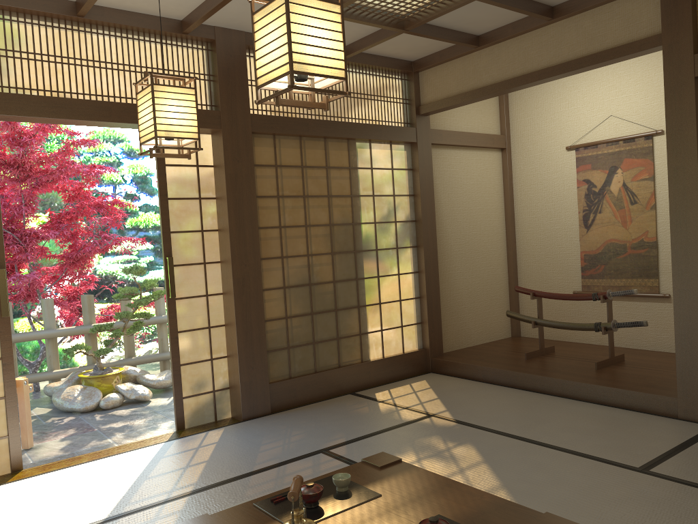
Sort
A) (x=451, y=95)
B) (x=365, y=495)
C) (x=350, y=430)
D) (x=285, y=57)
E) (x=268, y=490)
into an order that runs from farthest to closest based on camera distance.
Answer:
(x=451, y=95) → (x=350, y=430) → (x=268, y=490) → (x=365, y=495) → (x=285, y=57)

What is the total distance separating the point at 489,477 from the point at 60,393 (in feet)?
14.0

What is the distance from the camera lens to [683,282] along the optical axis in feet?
13.0

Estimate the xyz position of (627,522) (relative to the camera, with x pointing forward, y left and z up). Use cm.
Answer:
(269, -124, -116)

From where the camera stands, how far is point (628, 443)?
3.64 m

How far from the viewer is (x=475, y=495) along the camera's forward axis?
7.50 feet

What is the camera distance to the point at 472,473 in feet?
11.0

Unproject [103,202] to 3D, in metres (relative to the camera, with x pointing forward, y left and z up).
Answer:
(7.48, 3.04, 0.73)

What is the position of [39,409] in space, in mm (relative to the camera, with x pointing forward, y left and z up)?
(5808, 2970, -1418)

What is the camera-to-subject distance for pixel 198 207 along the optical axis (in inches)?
183

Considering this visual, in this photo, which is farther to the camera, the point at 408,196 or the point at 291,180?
the point at 408,196

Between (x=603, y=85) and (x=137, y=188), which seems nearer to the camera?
(x=603, y=85)

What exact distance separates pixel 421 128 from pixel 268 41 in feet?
13.3

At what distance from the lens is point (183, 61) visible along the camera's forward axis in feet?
14.7

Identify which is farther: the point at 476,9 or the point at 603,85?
the point at 603,85

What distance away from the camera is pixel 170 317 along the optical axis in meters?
4.50

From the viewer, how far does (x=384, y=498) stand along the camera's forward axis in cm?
231

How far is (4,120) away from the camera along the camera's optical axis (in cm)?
381

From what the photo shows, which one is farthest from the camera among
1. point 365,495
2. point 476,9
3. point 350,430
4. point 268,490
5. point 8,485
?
point 476,9

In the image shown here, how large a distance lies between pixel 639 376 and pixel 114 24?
15.2 feet

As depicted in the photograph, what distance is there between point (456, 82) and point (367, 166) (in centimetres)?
110

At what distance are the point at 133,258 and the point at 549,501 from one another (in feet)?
29.2

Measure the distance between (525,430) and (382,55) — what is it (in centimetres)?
348
